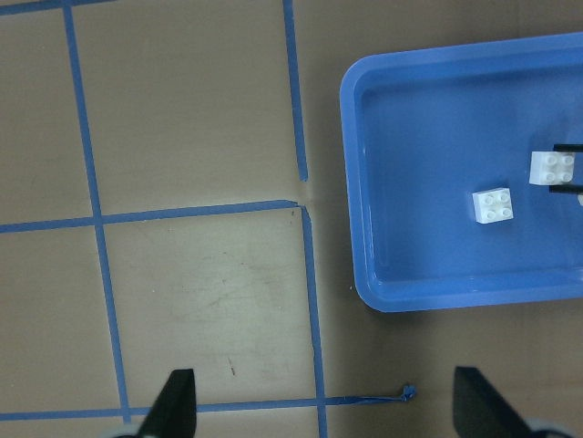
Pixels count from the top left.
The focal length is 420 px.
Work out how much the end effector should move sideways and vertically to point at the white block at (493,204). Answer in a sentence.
The horizontal and vertical correction to target the white block at (493,204) is 0.195 m right and 0.042 m up.

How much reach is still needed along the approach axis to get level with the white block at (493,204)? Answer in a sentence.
The along-axis distance from the fingertips to the white block at (493,204) works out to 0.292 m.

